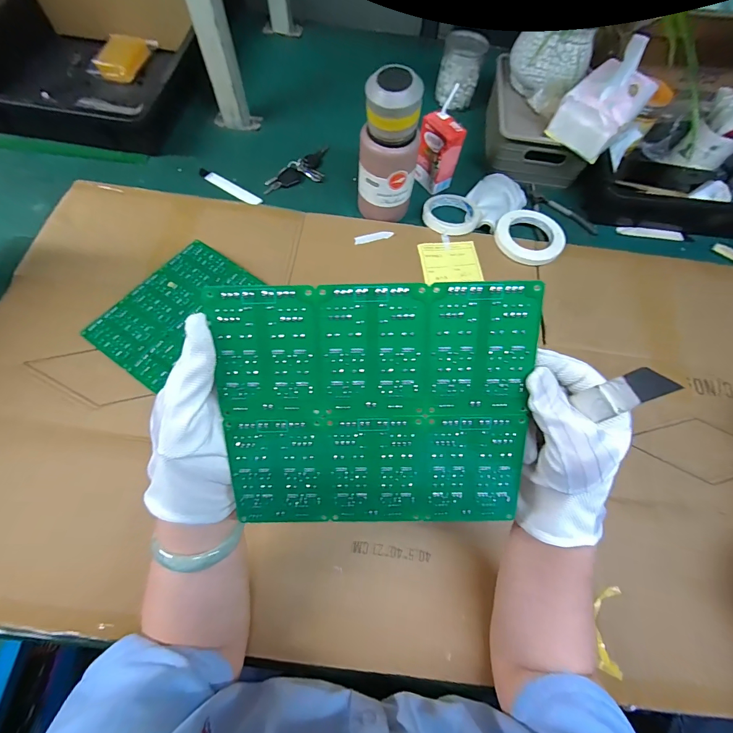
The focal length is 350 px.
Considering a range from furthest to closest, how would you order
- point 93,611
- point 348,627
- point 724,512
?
point 93,611
point 724,512
point 348,627

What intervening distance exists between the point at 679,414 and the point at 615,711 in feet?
1.264

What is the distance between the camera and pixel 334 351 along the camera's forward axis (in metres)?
0.227

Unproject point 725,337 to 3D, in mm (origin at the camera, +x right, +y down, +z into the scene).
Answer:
(577, -47, 559)

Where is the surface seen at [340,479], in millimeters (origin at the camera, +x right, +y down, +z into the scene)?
(-19, 82, 255)

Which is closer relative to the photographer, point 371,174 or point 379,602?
point 379,602

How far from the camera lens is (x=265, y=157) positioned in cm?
65.6

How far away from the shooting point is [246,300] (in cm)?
21.8

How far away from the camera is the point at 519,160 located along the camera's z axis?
61.4cm

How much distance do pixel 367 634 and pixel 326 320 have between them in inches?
13.70

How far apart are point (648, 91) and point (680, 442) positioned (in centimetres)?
52.6

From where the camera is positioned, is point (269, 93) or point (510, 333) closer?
point (510, 333)

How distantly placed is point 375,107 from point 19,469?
26.84 inches

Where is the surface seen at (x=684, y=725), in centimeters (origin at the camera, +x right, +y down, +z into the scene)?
(42.1, 47.5, 46.2)

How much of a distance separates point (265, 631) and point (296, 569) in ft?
0.202

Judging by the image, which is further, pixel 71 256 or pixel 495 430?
pixel 71 256

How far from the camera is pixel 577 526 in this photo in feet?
0.799

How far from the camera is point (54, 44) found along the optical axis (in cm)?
74.2

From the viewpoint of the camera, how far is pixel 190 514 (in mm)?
252

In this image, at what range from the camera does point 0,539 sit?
1.506 ft

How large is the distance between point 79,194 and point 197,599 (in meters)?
0.649

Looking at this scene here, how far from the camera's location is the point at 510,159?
611mm

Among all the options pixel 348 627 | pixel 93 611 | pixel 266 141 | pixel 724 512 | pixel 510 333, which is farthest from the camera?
pixel 266 141
